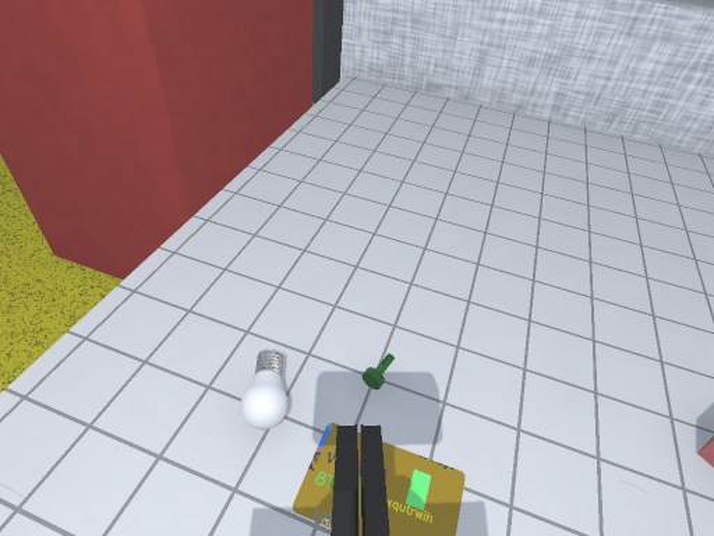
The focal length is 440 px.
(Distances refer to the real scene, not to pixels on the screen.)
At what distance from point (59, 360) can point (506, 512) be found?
0.29 meters

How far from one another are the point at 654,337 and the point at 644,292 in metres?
0.05

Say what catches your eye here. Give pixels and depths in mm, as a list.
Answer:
- bolt (374, 376): 284 mm
- bulb (265, 392): 255 mm
- card (410, 490): 248 mm

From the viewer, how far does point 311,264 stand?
14.72 inches

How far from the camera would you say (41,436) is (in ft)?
0.83

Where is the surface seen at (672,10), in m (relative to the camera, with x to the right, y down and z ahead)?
(0.359, -0.293, 0.505)

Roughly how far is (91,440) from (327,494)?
0.456ft

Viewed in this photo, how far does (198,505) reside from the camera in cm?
23.5

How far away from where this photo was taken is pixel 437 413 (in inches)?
11.19

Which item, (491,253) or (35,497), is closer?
(35,497)

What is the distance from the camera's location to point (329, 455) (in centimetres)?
25.9

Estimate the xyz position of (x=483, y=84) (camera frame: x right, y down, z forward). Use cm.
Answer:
(17.8, -25.8, 62.5)

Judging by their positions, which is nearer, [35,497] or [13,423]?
[35,497]

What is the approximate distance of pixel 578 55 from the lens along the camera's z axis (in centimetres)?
56.4

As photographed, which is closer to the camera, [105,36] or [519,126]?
[519,126]

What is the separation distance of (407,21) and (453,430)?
0.55m

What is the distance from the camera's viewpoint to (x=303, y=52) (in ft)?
4.50

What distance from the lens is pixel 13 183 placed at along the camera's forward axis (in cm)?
167.5
